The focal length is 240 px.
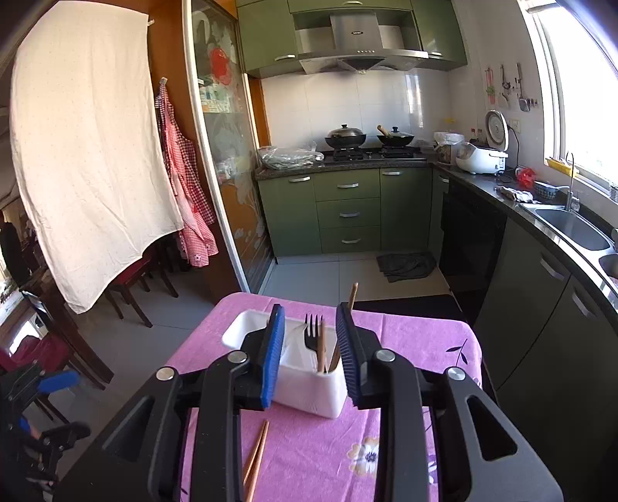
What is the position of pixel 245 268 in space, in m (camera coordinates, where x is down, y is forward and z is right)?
(0.086, 1.466, -0.386)

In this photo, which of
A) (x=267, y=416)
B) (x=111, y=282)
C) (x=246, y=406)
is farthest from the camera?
(x=111, y=282)

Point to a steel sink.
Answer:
(575, 226)

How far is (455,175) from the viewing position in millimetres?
1084

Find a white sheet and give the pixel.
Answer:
[85, 155]

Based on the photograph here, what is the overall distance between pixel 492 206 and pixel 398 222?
916mm

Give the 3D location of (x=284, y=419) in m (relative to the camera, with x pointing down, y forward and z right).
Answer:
(0.249, 0.295, -0.034)

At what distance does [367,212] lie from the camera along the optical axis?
5.498 feet

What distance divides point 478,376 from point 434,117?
2166mm

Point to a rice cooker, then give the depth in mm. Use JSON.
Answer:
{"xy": [483, 155], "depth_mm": 958}

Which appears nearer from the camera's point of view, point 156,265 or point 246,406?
point 246,406

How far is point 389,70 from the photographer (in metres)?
1.514

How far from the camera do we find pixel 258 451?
0.813 ft

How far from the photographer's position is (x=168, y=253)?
215.2 cm

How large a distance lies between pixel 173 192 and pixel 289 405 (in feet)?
3.700

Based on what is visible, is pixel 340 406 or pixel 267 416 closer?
pixel 340 406

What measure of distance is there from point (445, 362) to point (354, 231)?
1493 millimetres

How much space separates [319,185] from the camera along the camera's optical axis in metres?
1.614

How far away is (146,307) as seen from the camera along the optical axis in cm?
169.4

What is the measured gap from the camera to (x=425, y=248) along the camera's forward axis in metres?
1.774

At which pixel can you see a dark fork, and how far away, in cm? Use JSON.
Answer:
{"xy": [313, 332], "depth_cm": 26.0}

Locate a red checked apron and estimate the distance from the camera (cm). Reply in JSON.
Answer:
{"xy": [185, 185], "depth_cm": 104.2}
